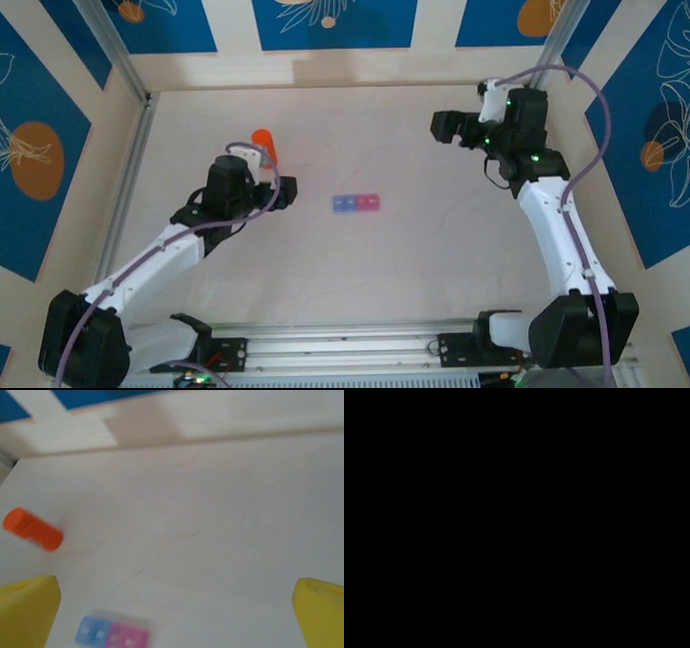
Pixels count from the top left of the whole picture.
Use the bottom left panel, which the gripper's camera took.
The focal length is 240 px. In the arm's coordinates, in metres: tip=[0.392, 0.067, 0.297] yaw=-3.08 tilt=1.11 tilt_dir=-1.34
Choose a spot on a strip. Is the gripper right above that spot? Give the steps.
Strip: pixel (113, 633)
Spot straight below the gripper: (241, 646)
Offset right in the picture ≈ -0.185 m
Offset up in the picture ≈ 0.018 m
Picture right, in the arm's axes = (cos(yaw), sin(yaw)) = (cos(-3.08), sin(-3.08)) = (-0.998, -0.062)
Picture up, in the arm's axes = (-sin(yaw), cos(yaw)) = (0.062, -0.998)
Move = offset right * picture right + offset up * picture up = -0.185 * (-0.998, -0.062) + 0.018 * (0.062, -0.998) = (0.186, -0.006) m
Target = tip + move = (0.392, 0.067) + (0.186, -0.006) = (0.578, 0.061) m
Distance to move = sqrt(0.186^2 + (-0.006)^2) = 0.186 m
Lined up (within 0.02 m)? 0.186 >= 0.02, so no
